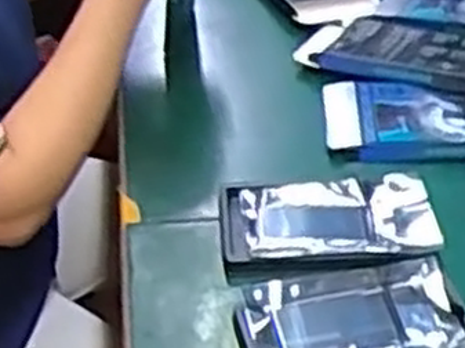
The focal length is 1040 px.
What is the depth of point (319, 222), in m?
0.793
